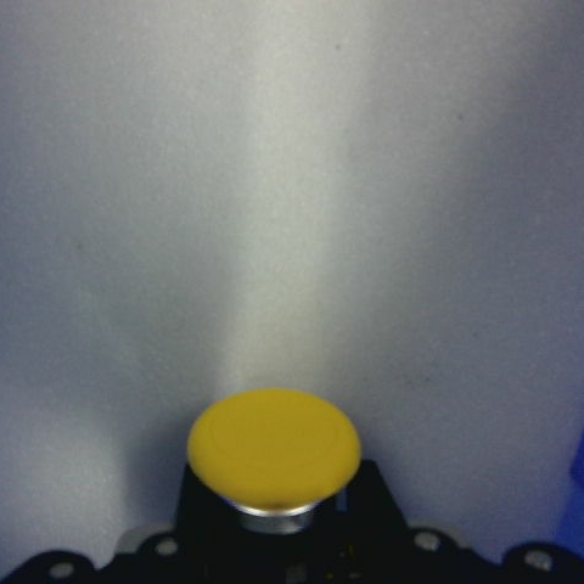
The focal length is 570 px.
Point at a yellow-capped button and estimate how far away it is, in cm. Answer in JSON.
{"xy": [275, 449], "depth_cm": 13.4}
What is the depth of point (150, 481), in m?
0.16
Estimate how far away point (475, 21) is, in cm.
12.3
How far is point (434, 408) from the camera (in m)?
0.15
